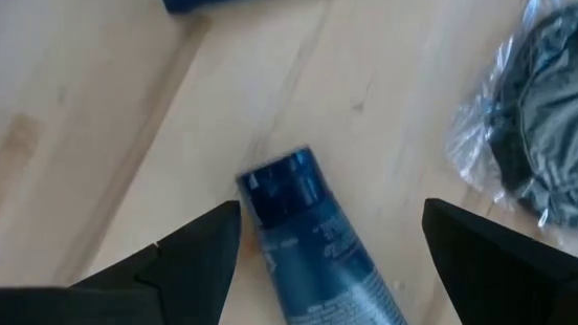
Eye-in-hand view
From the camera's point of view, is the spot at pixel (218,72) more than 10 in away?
no
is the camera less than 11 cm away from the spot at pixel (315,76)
no
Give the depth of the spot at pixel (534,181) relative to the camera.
12.6 cm
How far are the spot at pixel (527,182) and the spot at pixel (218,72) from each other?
13.1 cm
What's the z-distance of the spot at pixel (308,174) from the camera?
10.9 cm
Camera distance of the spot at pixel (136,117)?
14.2 cm
